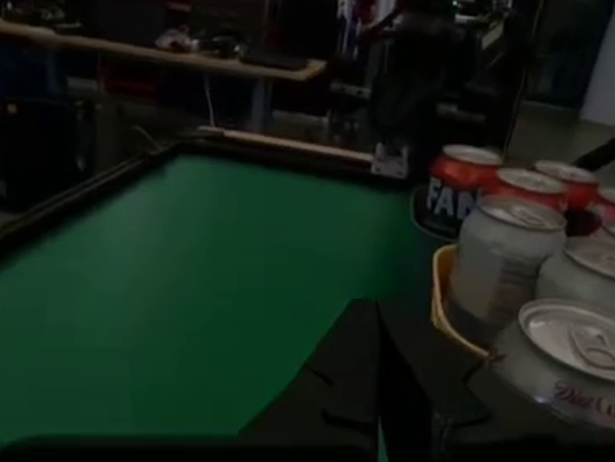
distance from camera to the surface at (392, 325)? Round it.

9 cm

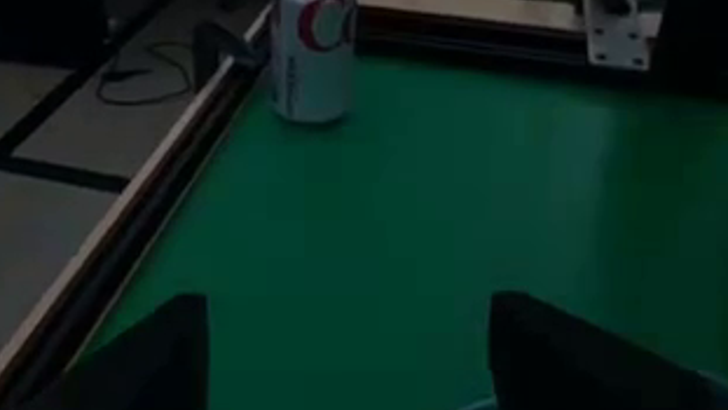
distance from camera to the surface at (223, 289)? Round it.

45 cm

